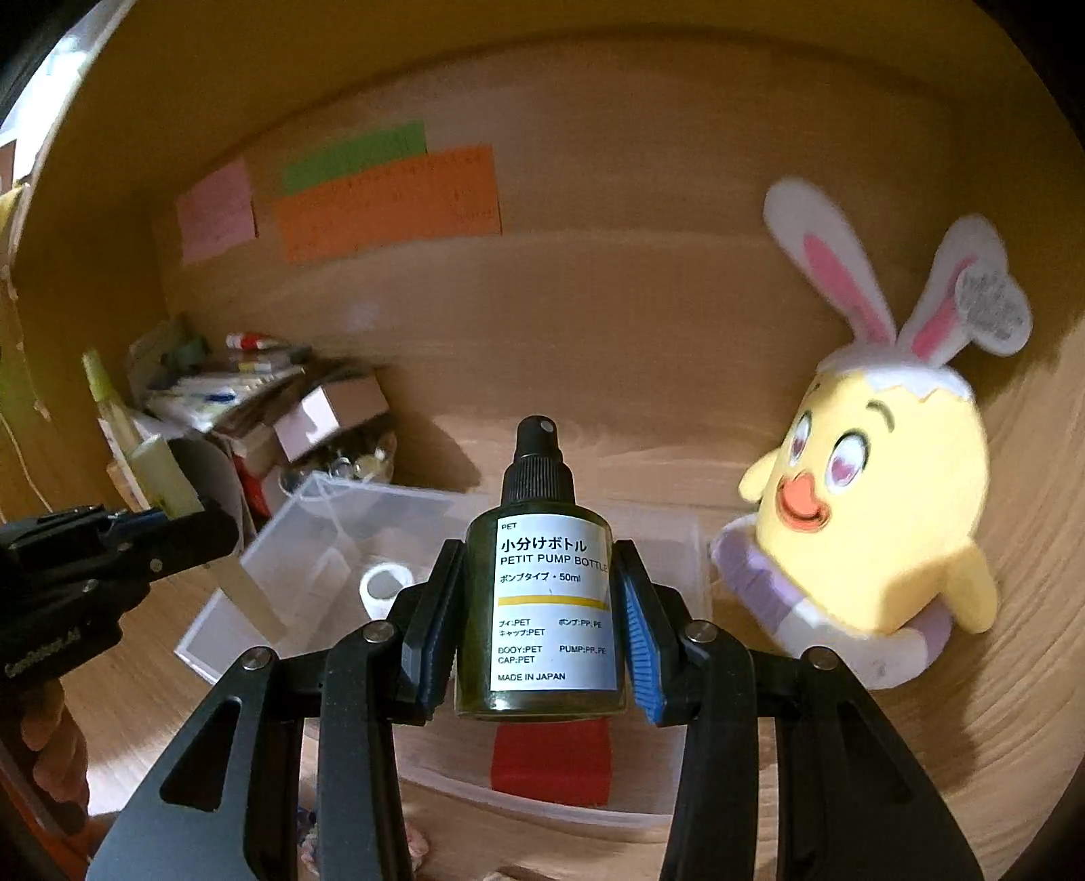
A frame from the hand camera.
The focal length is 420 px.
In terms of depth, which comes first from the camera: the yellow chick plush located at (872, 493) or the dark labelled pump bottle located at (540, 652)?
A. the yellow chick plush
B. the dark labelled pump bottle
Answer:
B. the dark labelled pump bottle
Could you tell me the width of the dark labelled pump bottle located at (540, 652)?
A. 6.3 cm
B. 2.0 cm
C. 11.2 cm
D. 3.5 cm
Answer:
D. 3.5 cm
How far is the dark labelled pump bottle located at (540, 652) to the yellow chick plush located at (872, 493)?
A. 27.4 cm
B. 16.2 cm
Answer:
B. 16.2 cm
